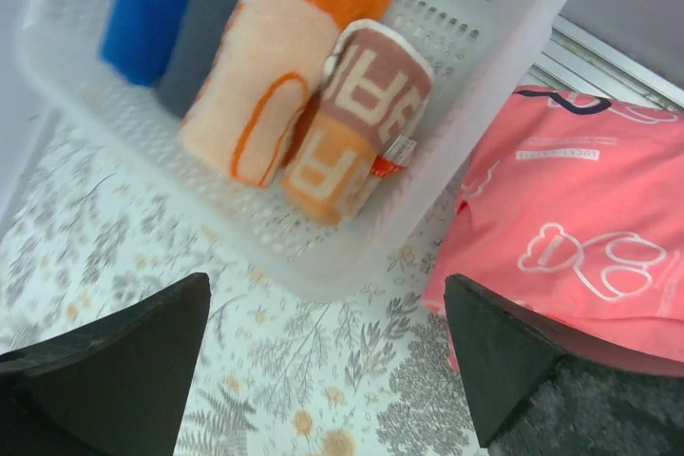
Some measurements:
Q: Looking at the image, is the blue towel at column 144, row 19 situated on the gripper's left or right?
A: left
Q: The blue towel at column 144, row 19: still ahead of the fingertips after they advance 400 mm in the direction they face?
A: no
